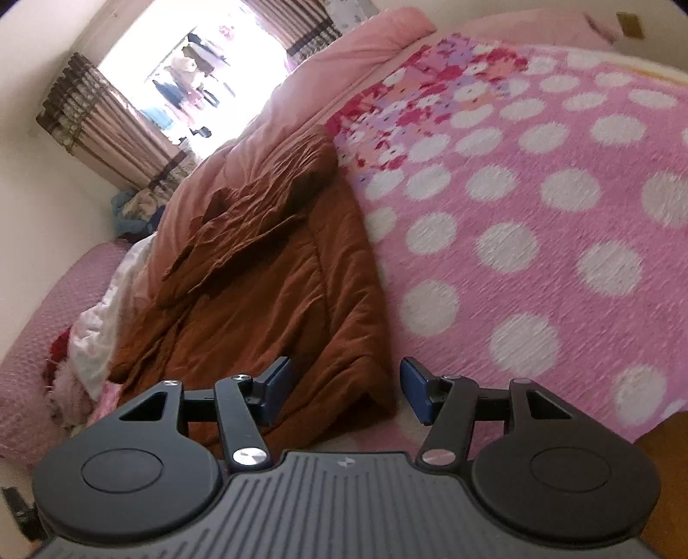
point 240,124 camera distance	281.3 centimeters
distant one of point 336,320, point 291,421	point 336,320
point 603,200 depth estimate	12.1 centimeters
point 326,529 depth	3.9 centimeters
